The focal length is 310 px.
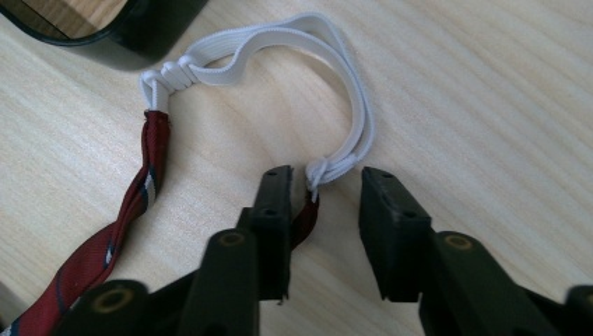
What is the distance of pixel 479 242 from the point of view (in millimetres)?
66

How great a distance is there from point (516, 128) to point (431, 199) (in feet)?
0.135

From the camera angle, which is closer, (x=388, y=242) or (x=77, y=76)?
(x=388, y=242)

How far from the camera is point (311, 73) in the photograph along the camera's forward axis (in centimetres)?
11.2

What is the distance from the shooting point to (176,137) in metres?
0.113

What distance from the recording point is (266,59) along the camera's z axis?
111 mm

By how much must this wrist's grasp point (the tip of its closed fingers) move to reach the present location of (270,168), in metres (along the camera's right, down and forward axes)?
(-0.018, -0.006, 0.001)

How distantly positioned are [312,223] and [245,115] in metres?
0.047

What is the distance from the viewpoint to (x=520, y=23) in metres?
0.110

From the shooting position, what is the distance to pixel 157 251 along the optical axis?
0.115 metres

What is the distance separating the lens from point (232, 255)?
62 millimetres

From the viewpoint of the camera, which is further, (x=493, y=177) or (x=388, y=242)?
(x=493, y=177)

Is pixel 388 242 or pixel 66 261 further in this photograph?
pixel 66 261

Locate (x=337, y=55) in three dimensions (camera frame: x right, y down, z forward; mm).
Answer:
(15, -40, 109)

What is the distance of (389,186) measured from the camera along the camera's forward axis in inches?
3.15

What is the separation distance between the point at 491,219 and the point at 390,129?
52 millimetres

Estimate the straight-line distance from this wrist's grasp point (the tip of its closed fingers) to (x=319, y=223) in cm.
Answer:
1.5

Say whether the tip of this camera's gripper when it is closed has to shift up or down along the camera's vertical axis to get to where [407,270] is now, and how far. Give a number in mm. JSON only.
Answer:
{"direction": "down", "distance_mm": 18}

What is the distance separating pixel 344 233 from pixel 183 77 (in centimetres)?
8.2

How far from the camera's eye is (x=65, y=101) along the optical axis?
0.112 meters

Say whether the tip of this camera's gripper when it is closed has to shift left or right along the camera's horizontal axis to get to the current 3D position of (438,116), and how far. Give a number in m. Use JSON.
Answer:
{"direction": "right", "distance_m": 0.044}

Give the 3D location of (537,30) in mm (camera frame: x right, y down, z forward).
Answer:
(88, -50, 110)

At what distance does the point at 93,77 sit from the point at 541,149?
16.9 cm

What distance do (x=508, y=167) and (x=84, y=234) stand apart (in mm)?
162

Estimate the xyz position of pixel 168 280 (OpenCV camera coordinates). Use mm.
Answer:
(-49, 43, 116)
